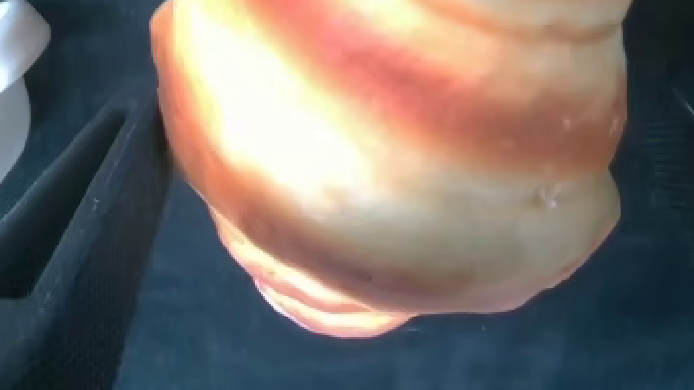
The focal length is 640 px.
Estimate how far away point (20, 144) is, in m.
0.133
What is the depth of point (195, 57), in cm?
9.0
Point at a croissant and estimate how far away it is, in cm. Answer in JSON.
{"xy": [387, 46], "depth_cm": 8.1}
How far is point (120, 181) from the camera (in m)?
0.099
